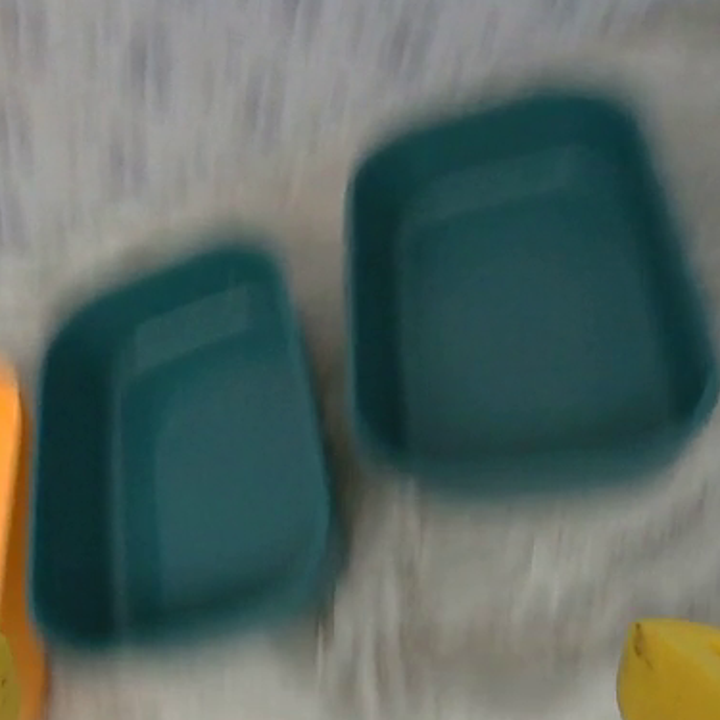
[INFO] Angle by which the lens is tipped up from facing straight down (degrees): 37
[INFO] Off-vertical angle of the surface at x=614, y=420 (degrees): 88
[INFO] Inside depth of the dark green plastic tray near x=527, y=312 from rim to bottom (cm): 6
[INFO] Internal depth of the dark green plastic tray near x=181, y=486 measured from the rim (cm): 6
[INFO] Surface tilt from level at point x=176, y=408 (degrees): 1
